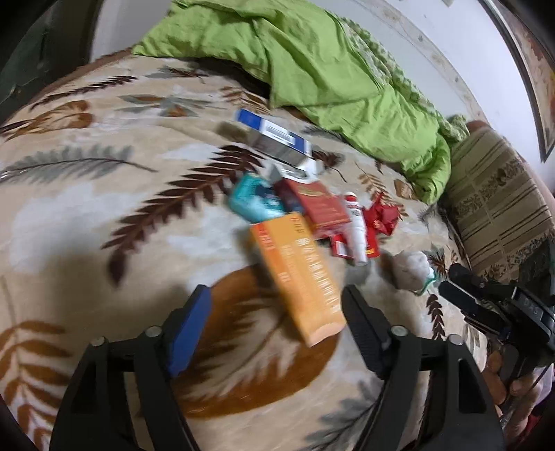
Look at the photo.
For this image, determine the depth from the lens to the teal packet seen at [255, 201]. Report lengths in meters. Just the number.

0.198

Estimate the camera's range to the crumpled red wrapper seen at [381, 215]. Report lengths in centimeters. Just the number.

27.9

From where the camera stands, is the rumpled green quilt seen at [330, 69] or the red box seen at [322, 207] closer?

red box

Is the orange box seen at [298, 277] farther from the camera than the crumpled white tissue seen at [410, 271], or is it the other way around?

crumpled white tissue

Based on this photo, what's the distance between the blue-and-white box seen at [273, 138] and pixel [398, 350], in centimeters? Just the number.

25.7

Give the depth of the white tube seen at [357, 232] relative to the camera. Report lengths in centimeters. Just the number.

24.1

